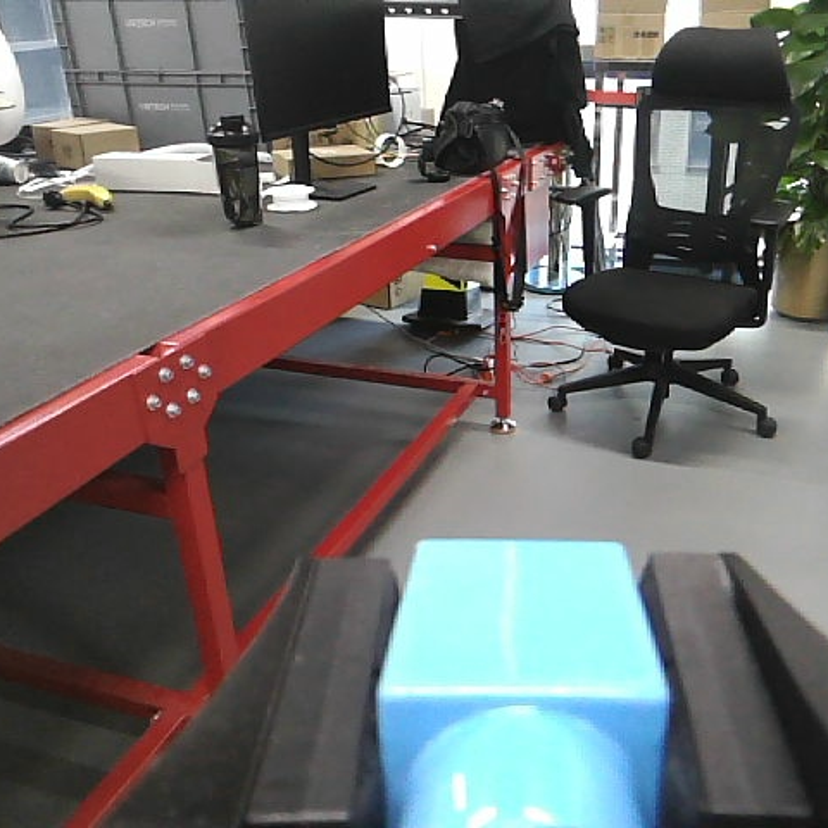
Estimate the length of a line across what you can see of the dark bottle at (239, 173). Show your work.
Real size: about 19.7 cm
Edges: (227, 116), (251, 227)
Size in the image = sqrt((251 - 227)^2 + (227 - 116)^2) = 114 px
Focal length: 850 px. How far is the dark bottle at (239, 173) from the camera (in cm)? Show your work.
Depth = focal length * real size / size in the image = 850 * 19.7 / 114 = 146.9 cm
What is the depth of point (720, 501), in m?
2.082
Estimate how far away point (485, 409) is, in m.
2.565
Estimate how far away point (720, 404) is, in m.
2.566
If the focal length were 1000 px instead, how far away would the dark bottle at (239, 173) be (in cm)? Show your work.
Depth = focal length * real size / size in the image = 1000 * 19.7 / 114 = 172.8 cm
